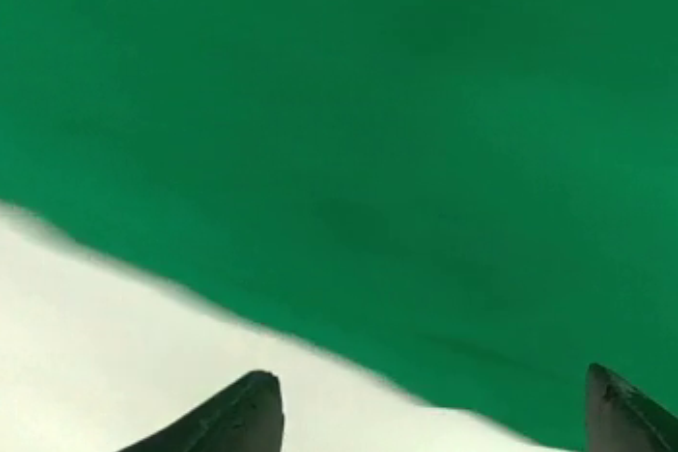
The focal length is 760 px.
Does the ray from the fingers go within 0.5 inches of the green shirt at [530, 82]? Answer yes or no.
no
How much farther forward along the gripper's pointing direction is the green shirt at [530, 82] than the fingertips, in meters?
0.08 meters
